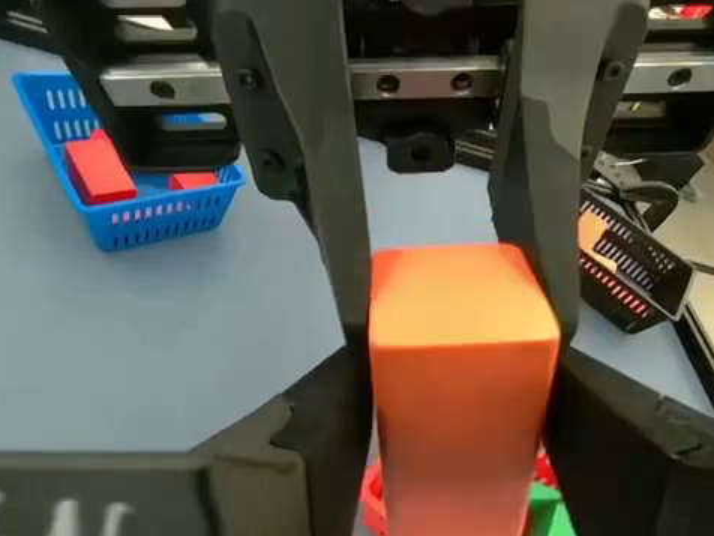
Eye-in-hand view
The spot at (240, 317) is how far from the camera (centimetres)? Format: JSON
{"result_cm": 35.3}

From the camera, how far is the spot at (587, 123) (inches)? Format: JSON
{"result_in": 4.3}

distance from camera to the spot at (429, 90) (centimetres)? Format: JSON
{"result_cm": 13.3}

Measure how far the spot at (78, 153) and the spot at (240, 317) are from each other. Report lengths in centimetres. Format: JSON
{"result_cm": 16.8}

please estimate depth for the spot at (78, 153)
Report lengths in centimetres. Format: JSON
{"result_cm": 37.0}

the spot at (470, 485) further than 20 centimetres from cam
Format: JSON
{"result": false}

